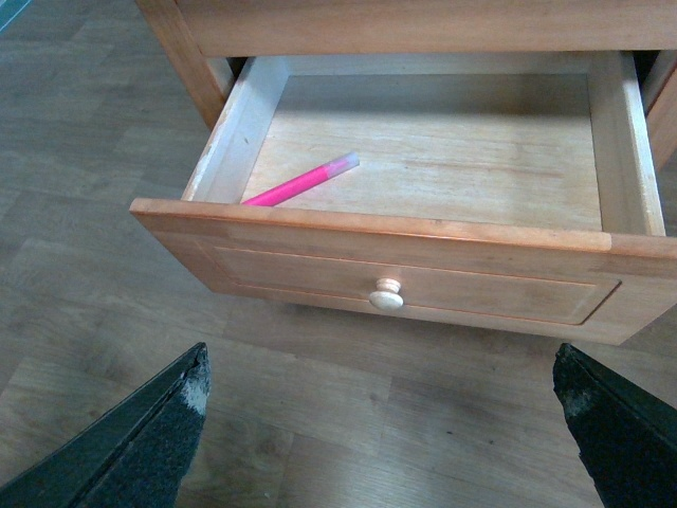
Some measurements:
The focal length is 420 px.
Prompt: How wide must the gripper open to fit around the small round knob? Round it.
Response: 2 centimetres

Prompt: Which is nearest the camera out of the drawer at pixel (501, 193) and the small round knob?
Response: the small round knob

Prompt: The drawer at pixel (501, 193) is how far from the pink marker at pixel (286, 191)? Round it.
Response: 20 centimetres

